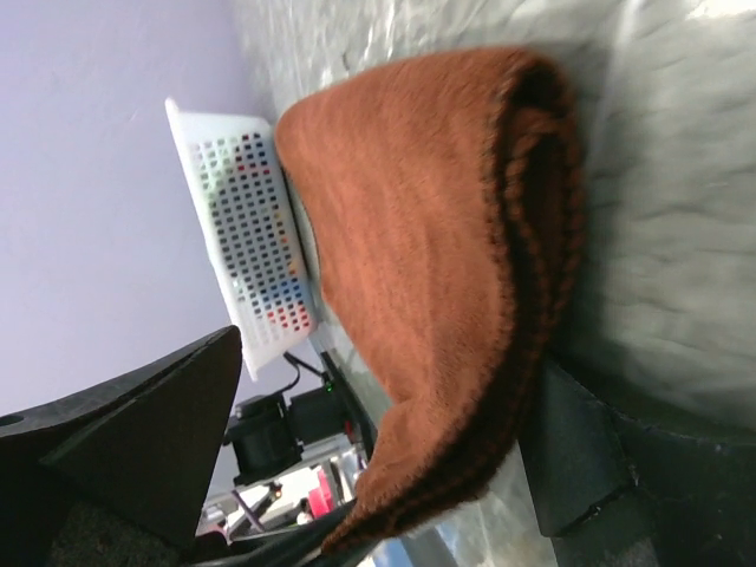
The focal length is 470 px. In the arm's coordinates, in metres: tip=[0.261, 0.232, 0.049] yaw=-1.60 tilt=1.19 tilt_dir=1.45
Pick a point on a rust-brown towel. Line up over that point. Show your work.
Rust-brown towel: at (431, 165)
Where the gripper would land: (487, 302)
Gap right in the image ≈ -0.012 m
Gap up in the image ≈ 0.052 m
Image right, in the arm's axes = (cos(yaw), sin(yaw)) = (cos(-1.60), sin(-1.60)) = (-0.029, -1.000)
Image up, in the arm's axes = (-sin(yaw), cos(yaw)) = (1.000, -0.029)
Move = gap right × image right + gap up × image up = -0.012 × (-0.029, -1.000) + 0.052 × (1.000, -0.029) = (0.052, 0.010) m
Goal = tip + move = (0.261, 0.232) + (0.052, 0.010) = (0.313, 0.242) m
Distance to move = √(0.052² + 0.010²) = 0.053 m
Lined up already (within 0.02 m)? 0.053 ≥ 0.02, so no
